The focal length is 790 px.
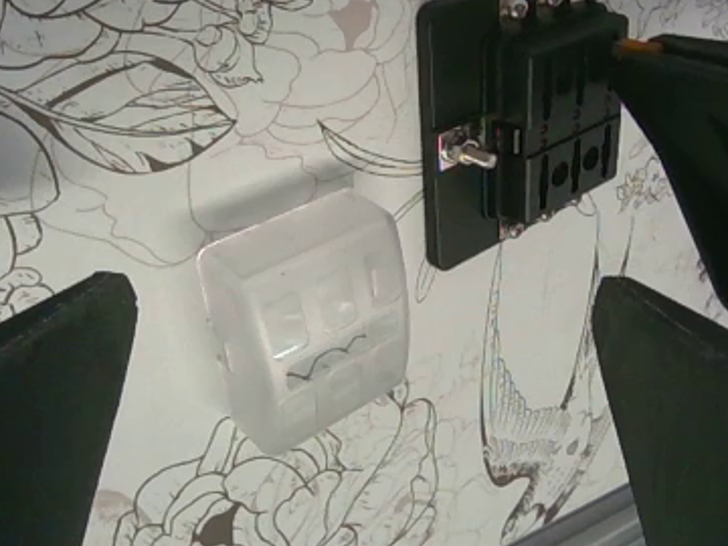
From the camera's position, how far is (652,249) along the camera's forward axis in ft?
1.118

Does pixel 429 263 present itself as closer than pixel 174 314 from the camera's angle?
No

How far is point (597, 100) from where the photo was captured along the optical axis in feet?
0.762

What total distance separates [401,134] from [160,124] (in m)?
0.073

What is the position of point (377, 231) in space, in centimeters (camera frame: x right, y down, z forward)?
(0.3, -1.1, 20.6)

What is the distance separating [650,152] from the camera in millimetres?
308

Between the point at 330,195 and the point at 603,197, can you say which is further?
the point at 603,197

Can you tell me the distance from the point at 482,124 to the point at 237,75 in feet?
0.260

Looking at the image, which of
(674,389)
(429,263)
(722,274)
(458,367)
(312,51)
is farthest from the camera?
(458,367)

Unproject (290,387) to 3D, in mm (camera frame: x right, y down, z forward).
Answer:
(-18, 28, 203)

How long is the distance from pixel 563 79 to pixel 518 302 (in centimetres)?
9.8

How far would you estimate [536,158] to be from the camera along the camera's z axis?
22.7cm

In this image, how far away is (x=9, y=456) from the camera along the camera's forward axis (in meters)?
0.102

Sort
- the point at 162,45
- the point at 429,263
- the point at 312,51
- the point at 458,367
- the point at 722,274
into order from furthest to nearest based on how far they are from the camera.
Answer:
1. the point at 458,367
2. the point at 429,263
3. the point at 722,274
4. the point at 312,51
5. the point at 162,45

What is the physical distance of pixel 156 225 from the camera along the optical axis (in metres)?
0.188

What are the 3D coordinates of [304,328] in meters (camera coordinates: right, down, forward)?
(-0.015, 0.013, 0.198)

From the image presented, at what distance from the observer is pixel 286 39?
187 millimetres

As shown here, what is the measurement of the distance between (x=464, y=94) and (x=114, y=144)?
0.330ft

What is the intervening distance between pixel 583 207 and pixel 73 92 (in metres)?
0.195

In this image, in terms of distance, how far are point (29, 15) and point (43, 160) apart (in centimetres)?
3.0

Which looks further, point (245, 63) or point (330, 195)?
point (330, 195)

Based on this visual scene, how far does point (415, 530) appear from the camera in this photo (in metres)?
0.314

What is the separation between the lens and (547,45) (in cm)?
21.0
